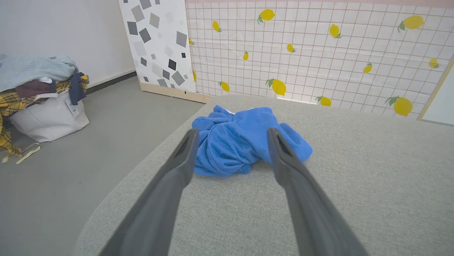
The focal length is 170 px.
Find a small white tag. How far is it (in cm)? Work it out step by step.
Position in the image: (71, 107)
Edge pixels: (66, 99), (77, 115)
Apparent size = √((77 − 66)² + (115 − 99)²) = 19 px
Physical size ≈ 10.5 cm
Distance from the camera = focal length × physical size / apparent size = 170 × 10.5 / 19 = 93.9 cm
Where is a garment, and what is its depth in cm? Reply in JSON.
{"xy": [234, 144], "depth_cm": 25.0}
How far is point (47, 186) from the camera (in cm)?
71.8
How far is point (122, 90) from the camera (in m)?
1.57
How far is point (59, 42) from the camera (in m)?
1.18
